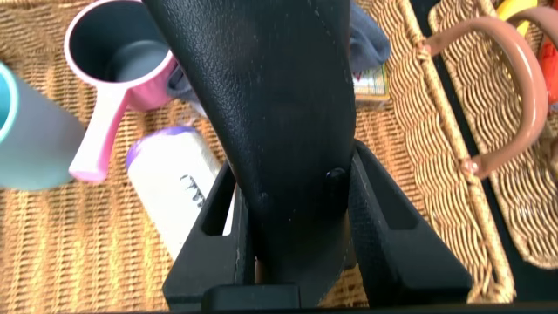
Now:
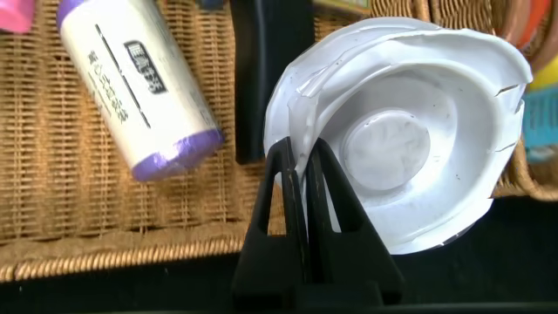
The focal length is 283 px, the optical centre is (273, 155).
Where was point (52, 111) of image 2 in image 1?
[121, 231]
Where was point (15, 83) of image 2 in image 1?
[93, 211]
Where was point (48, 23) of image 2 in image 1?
[117, 157]
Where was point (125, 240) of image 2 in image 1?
out of view
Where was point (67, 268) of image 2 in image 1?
out of view
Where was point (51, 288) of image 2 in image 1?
out of view
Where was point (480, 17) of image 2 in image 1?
[503, 86]
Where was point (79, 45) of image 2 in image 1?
[143, 184]
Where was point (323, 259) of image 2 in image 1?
on the gripper
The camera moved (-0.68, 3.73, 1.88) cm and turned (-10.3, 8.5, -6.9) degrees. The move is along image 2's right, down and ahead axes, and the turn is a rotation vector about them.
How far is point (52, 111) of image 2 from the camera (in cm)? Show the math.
Same point in image 1: (121, 231)
Lens distortion: small
Without the rotation = (121, 231) rotated by (10.3, -8.5, 6.9) degrees = (61, 161)
Disparity in y = 161 - 111 = 50 px
Pixels from centre = 161 - 155 = 6 px
Depth = (focal length * move down - pixels from centre * move ahead) / disparity = (283 * 3.73 - 6 * 1.88) / 50 = (1055.59 - 11.28) / 50 = 1044.31 / 50 = 20.9 cm
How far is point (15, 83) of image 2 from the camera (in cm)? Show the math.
Same point in image 1: (93, 211)
Lens distortion: small
Without the rotation = (93, 211) rotated by (10.3, -8.5, 6.9) degrees = (27, 136)
Disparity in y = 136 - 83 = 53 px
Pixels from centre = 136 - 155 = -19 px
Depth = (focal length * move down - pixels from centre * move ahead) / disparity = (283 * 3.73 - (-19) * 1.88) / 53 = (1055.59 - (-35.72)) / 53 = 1091.31 / 53 = 20.6 cm
